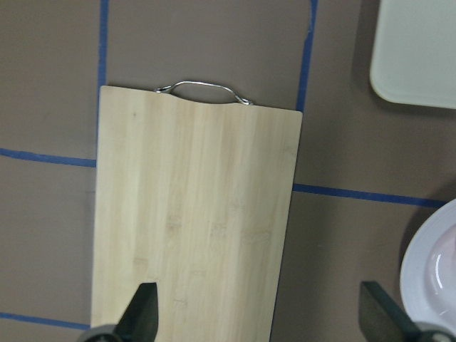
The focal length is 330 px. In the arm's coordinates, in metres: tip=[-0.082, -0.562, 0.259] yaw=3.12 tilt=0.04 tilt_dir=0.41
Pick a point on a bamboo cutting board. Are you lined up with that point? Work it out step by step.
Bamboo cutting board: at (195, 176)
Spot straight below the gripper: (247, 191)
Offset right in the image ≈ -0.064 m
Offset up in the image ≈ 0.021 m
Image right, in the arm's axes = (cos(yaw), sin(yaw)) = (cos(3.12), sin(3.12)) = (-1.000, 0.022)
Image up, in the arm's axes = (-sin(yaw), cos(yaw)) = (-0.022, -1.000)
Move = offset right · image right + offset up · image up = -0.064 · (-1.000, 0.022) + 0.021 · (-0.022, -1.000) = (0.064, -0.022) m
Goal = tip + move = (-0.082, -0.562) + (0.064, -0.022) = (-0.018, -0.584) m
Length of the move = √(0.064² + (-0.022)²) = 0.068 m
Lined up (within 0.02 m)? 0.068 ≥ 0.02, so no
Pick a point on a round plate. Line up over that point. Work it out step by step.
Round plate: at (428, 270)
Spot straight below the gripper: (247, 191)
Offset right in the image ≈ 0.226 m
Offset up in the image ≈ -0.104 m
Image right, in the arm's axes = (cos(yaw), sin(yaw)) = (cos(3.12), sin(3.12)) = (-1.000, 0.022)
Image up, in the arm's axes = (-sin(yaw), cos(yaw)) = (-0.022, -1.000)
Move = offset right · image right + offset up · image up = 0.226 · (-1.000, 0.022) + (-0.104) · (-0.022, -1.000) = (-0.224, 0.109) m
Goal = tip + move = (-0.082, -0.562) + (-0.224, 0.109) = (-0.306, -0.453) m
Length of the move = √((-0.224)² + 0.109²) = 0.249 m
Lined up before the move (within 0.02 m)? 0.249 ≥ 0.02, so no
